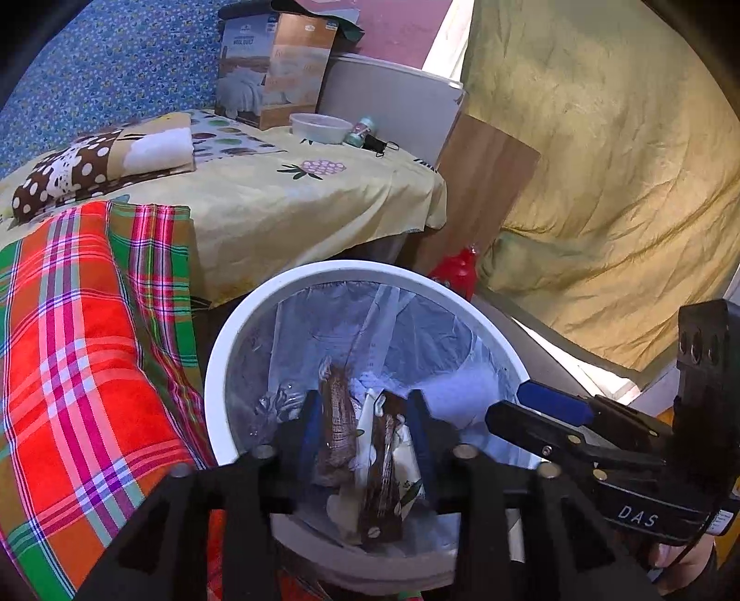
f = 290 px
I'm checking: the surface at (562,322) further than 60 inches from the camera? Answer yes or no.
No
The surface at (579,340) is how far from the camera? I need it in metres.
0.851
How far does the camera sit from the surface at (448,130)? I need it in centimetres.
74.8
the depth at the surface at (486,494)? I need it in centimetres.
5.9
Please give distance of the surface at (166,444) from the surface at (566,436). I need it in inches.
7.6
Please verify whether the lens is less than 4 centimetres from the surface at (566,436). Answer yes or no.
No
